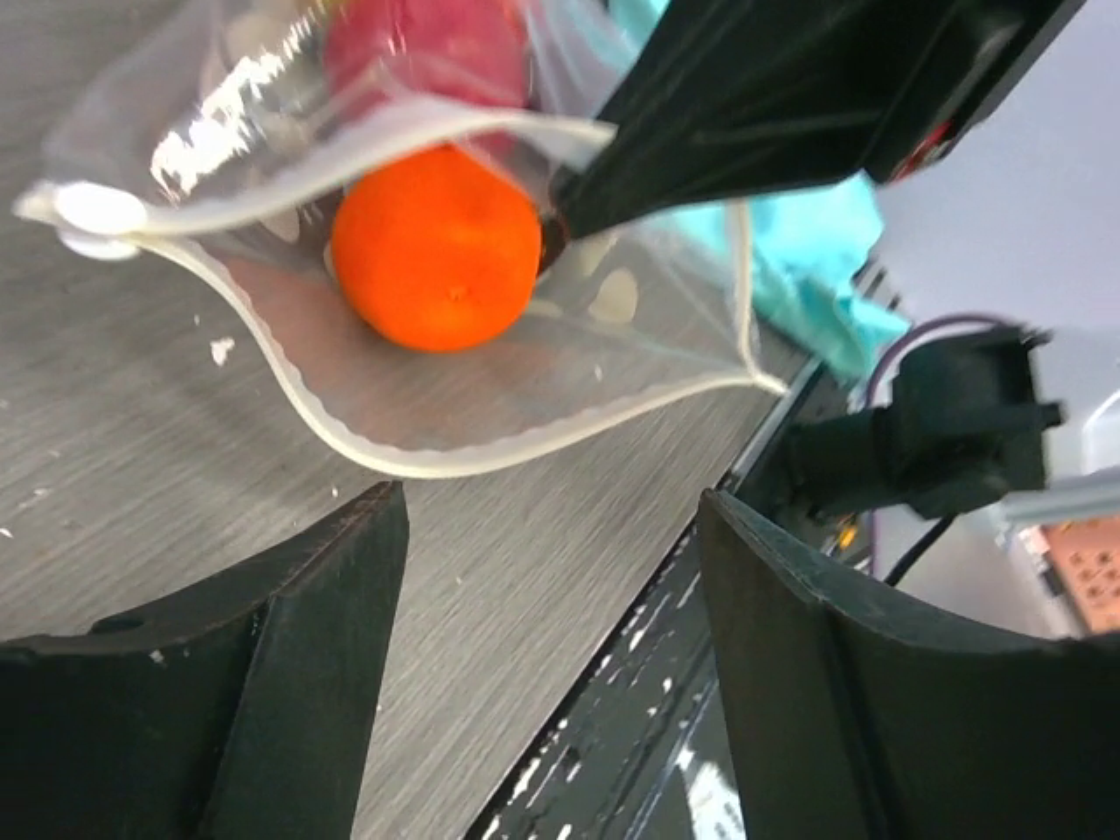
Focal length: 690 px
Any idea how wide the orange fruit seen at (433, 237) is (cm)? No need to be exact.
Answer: 7 centimeters, roughly.
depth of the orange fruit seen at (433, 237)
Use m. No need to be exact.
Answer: It's about 0.23 meters away.
